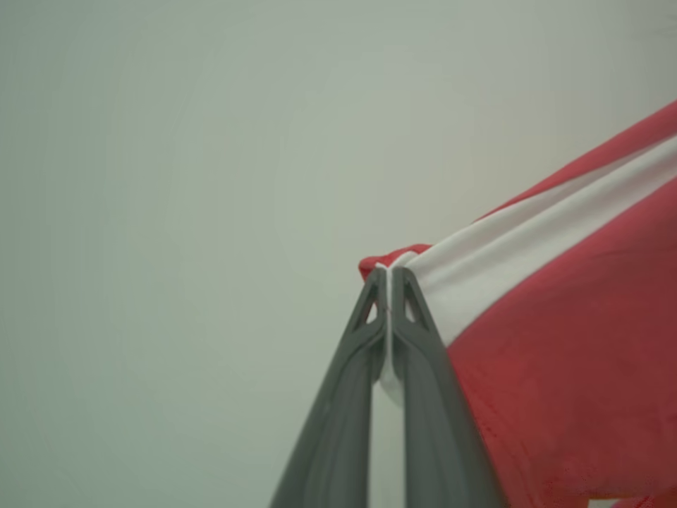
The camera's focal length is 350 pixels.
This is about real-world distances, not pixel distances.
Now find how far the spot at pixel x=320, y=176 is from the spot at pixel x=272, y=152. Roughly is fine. approximately 6 centimeters
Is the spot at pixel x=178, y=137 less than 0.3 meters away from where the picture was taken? no
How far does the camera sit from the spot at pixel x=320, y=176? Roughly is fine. approximately 42 centimeters
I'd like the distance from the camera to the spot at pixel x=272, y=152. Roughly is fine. approximately 41 centimeters
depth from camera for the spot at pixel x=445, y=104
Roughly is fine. approximately 42 centimeters
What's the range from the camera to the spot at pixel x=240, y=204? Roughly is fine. approximately 41 centimeters
